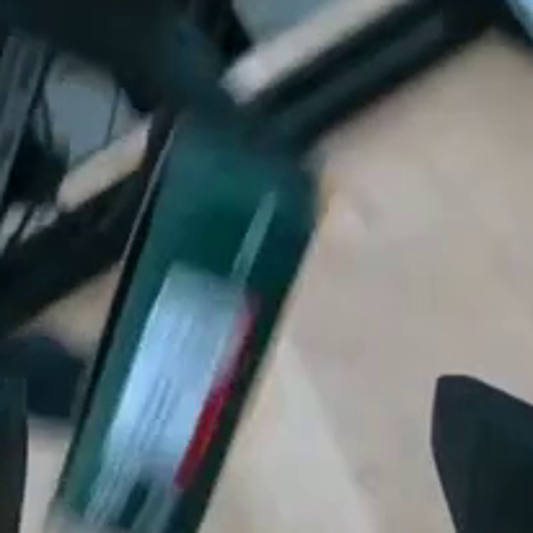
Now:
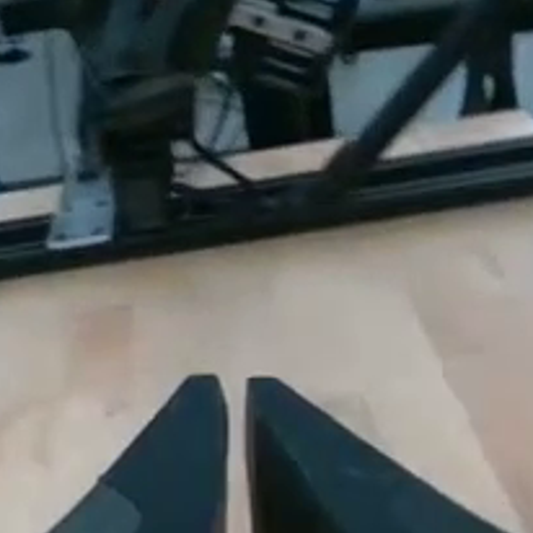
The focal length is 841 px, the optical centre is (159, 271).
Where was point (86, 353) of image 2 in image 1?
out of view
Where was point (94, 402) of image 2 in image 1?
out of view
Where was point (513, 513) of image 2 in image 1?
out of view
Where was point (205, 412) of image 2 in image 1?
on the gripper
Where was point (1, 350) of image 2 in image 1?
out of view
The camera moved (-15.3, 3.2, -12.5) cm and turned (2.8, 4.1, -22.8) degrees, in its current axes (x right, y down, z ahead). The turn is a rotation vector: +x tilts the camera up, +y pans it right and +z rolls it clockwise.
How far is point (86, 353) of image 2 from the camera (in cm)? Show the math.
In image 1: out of view, so can't triangulate
Depth by eye ≈ 57.5 cm
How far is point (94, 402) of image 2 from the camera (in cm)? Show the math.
In image 1: out of view, so can't triangulate
Depth by eye ≈ 52.6 cm
